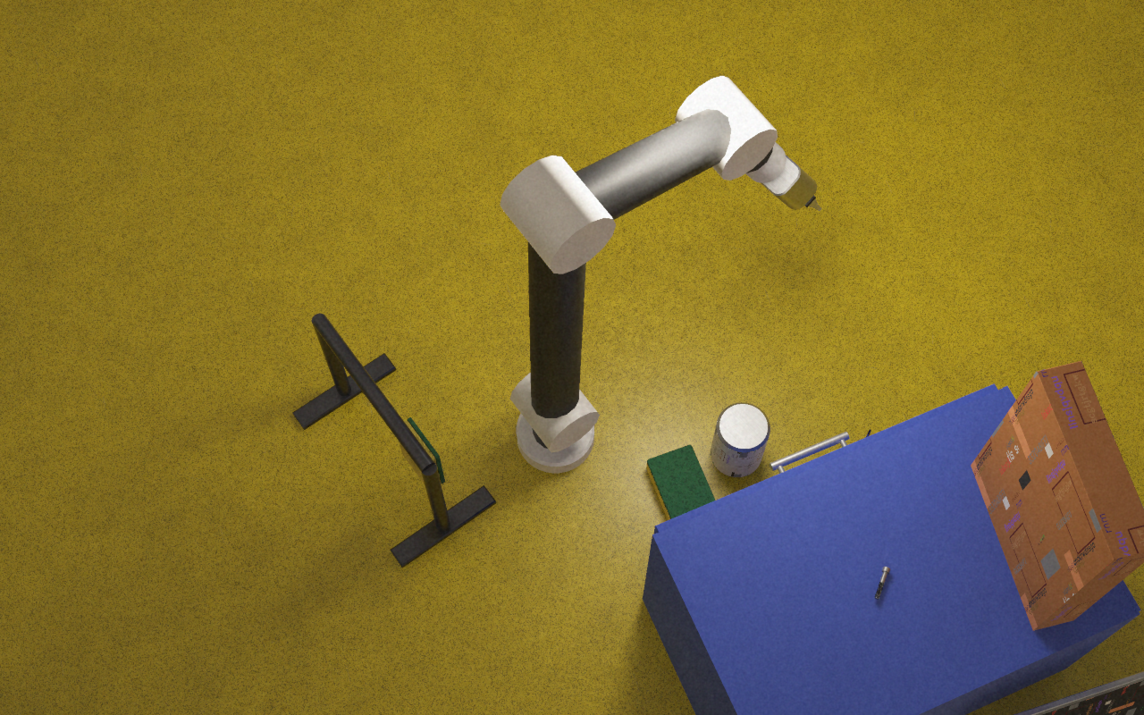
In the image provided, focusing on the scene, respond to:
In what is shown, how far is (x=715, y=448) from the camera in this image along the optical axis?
212.8cm

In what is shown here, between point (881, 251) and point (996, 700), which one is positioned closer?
point (996, 700)

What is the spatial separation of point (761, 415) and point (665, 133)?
514 millimetres

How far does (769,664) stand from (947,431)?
1.225 ft

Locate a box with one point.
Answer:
[1061, 497]

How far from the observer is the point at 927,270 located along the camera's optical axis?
2306mm

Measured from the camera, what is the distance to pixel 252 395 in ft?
7.30

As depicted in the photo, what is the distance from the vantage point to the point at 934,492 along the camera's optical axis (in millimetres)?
1851

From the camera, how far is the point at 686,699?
6.708 feet

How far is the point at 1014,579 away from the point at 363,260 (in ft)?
3.50

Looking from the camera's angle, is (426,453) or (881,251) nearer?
(426,453)

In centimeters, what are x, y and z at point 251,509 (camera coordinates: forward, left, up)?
(215.3, 45.3, -21.6)

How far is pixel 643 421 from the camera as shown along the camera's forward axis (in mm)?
2207

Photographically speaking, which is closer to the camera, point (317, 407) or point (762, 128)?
point (762, 128)

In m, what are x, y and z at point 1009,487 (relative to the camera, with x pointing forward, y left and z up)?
(1.752, -0.503, -0.150)

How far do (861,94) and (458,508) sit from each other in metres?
0.93

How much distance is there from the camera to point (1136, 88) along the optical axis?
2.44m

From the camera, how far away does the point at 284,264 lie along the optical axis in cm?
231.2
